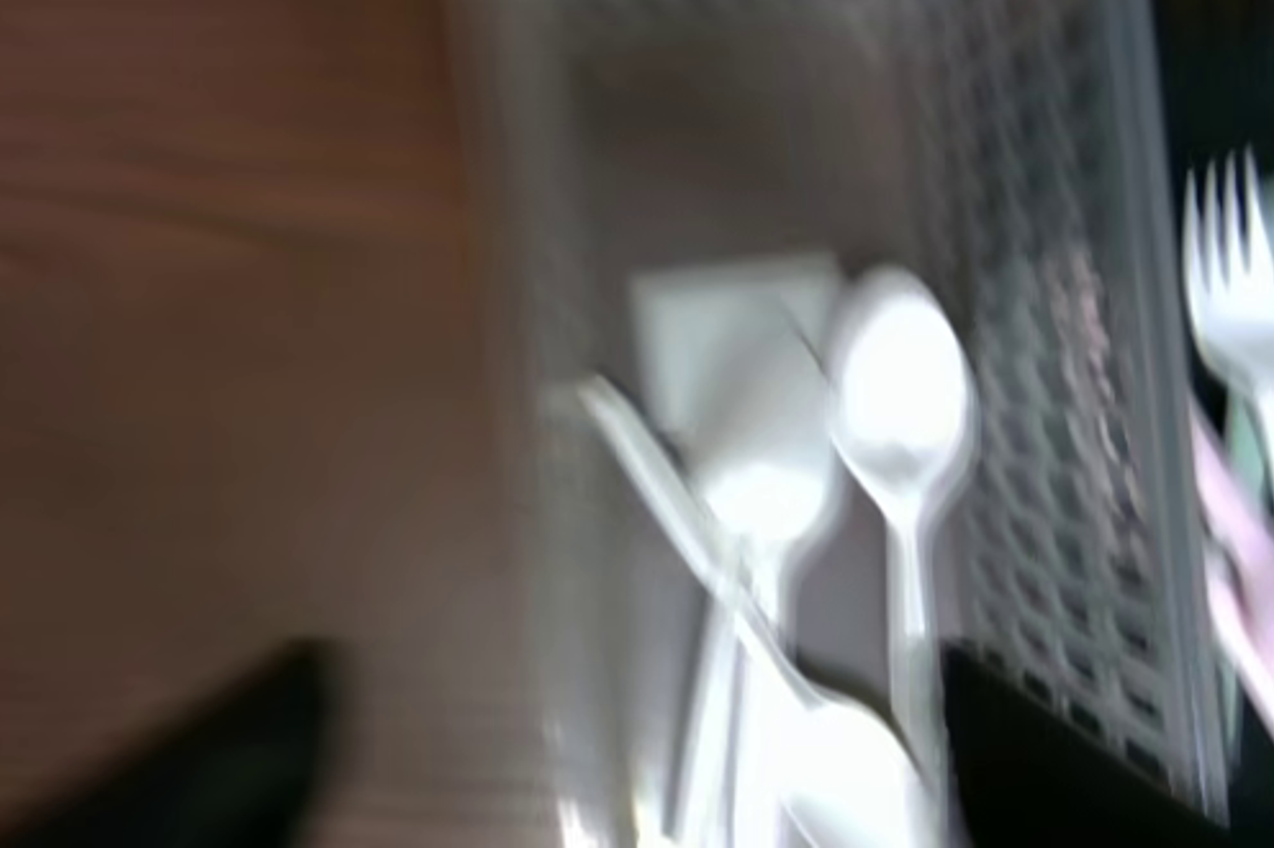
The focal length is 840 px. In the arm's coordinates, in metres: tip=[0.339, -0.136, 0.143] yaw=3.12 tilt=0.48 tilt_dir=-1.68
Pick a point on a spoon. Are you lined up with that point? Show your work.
Spoon: pixel (900, 371)
Spot straight below the gripper: (596, 511)
Error right in the image ≈ 0.082 m
Error up in the image ≈ 0.041 m
Image right, in the arm's axes = (cos(yaw), sin(yaw)) = (cos(3.12), sin(3.12)) = (-1.000, 0.022)
Image up, in the arm's axes = (-sin(yaw), cos(yaw)) = (-0.022, -1.000)
Move = error right × image right + error up × image up = 0.082 × (-1.000, 0.022) + 0.041 × (-0.022, -1.000) = (-0.083, -0.039) m
New position = tip + move = (0.339, -0.136) + (-0.083, -0.039) = (0.256, -0.175) m
Length of the move = √((-0.083)² + (-0.039)²) = 0.092 m
Lined up (within 0.02 m)? 0.092 ≥ 0.02, so no
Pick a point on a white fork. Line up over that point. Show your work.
White fork: pixel (1236, 312)
Spot straight below the gripper: (596, 511)
Error right in the image ≈ 0.186 m
Error up in the image ≈ 0.060 m
Image right, in the arm's axes = (cos(yaw), sin(yaw)) = (cos(3.12), sin(3.12)) = (-1.000, 0.022)
Image up, in the arm's axes = (-sin(yaw), cos(yaw)) = (-0.022, -1.000)
Move = error right × image right + error up × image up = 0.186 × (-1.000, 0.022) + 0.060 × (-0.022, -1.000) = (-0.187, -0.056) m
New position = tip + move = (0.339, -0.136) + (-0.187, -0.056) = (0.152, -0.192) m
Length of the move = √((-0.187)² + (-0.056)²) = 0.195 m
Lined up already (within 0.02 m)? 0.195 ≥ 0.02, so no
